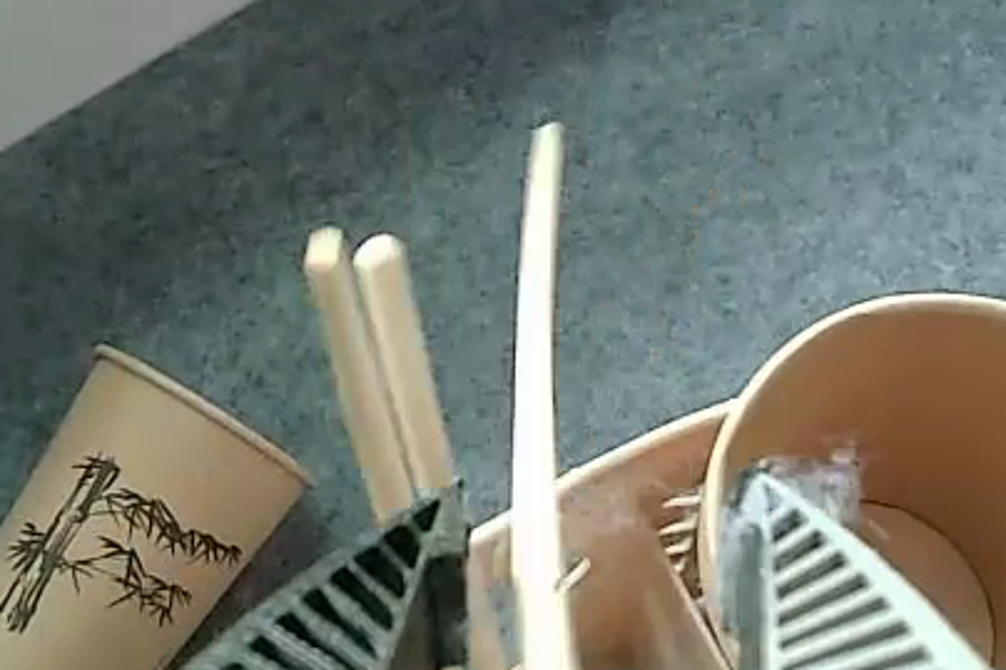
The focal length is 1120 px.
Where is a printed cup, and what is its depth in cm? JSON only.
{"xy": [108, 551], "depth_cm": 29.6}
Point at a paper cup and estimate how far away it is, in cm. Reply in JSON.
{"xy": [979, 496], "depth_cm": 21.5}
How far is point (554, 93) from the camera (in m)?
0.43
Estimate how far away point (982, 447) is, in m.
0.20
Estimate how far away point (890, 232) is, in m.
0.39
